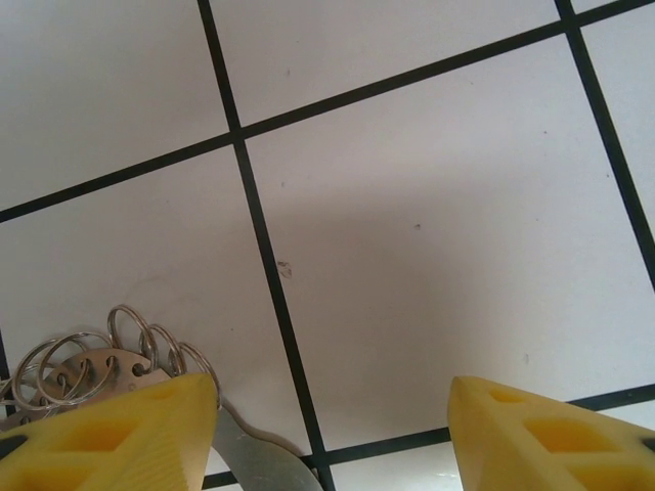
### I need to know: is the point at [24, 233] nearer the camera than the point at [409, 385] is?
No.

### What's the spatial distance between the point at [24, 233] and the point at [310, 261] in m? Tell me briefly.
My estimate is 0.101 m.

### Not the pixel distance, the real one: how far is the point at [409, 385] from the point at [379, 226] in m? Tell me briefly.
They're about 0.046 m apart.

